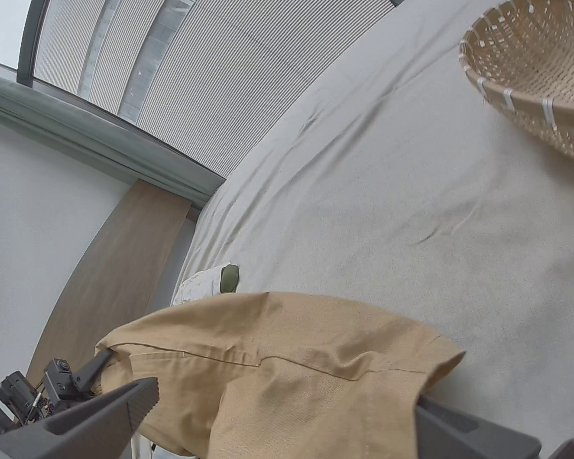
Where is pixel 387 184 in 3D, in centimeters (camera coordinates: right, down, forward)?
(12.9, -6.0, 28.0)

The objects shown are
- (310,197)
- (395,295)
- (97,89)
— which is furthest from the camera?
(97,89)

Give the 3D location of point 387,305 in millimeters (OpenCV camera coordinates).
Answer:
(98, 70, 200)

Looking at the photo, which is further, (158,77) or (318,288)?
(158,77)

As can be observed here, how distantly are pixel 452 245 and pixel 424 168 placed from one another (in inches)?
4.24

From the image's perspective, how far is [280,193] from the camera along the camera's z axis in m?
0.53

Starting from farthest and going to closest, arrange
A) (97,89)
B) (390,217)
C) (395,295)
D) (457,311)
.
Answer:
(97,89)
(390,217)
(395,295)
(457,311)

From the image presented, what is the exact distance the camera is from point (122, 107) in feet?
3.50

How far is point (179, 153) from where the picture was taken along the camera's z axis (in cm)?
126.8

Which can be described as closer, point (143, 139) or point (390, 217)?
point (390, 217)

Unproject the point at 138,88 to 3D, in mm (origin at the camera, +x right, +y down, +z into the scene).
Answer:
(-790, -822, 1006)

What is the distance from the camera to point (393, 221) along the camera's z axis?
0.803 ft

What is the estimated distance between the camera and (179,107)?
110.1 cm

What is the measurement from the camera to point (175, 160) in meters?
1.20

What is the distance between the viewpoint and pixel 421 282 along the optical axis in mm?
185

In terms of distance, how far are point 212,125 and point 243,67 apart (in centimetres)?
35.4

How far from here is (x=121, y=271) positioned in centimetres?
87.5

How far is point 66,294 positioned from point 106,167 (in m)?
0.86

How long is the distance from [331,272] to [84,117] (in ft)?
4.90

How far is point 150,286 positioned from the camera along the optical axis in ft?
3.04

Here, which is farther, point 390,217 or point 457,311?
point 390,217

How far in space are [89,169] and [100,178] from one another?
0.11 meters

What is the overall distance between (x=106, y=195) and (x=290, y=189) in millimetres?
1250
